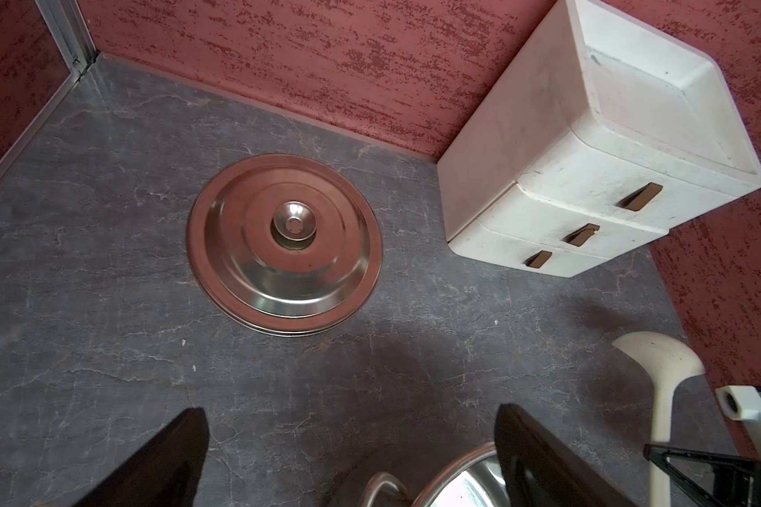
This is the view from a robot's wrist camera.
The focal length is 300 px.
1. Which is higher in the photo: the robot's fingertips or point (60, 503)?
In the photo, the robot's fingertips appear higher than point (60, 503).
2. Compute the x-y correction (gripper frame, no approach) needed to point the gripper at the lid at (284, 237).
The alignment correction needed for the lid at (284, 237) in the gripper's frame is 8.6 cm left and 7.5 cm down.
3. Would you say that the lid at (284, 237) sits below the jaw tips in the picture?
No.
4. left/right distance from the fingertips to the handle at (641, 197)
The lateral shift required before the jaws line up with the handle at (641, 197) is 34.0 cm right.
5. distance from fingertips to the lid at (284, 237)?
Straight-line range from the fingertips to the lid at (284, 237): 31.3 cm.
